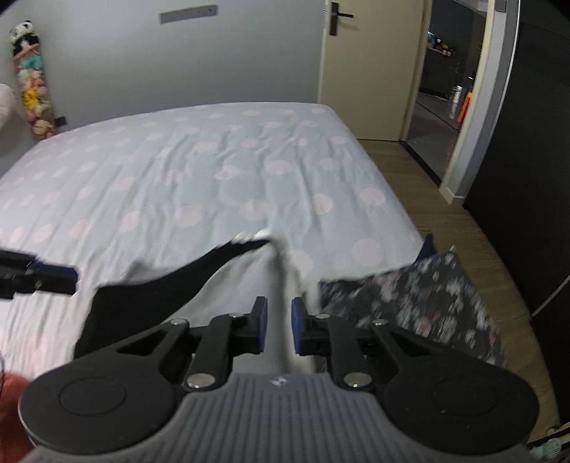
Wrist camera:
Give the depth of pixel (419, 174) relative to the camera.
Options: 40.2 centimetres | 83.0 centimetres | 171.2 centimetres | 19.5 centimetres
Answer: 171.2 centimetres
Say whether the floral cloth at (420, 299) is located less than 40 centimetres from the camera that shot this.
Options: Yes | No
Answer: Yes
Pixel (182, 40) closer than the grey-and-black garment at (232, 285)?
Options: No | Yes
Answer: No
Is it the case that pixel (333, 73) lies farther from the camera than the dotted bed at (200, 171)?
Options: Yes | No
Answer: Yes
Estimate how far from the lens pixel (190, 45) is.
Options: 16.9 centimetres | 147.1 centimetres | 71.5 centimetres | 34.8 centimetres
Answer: 147.1 centimetres
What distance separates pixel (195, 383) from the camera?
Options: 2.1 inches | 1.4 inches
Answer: 2.1 inches
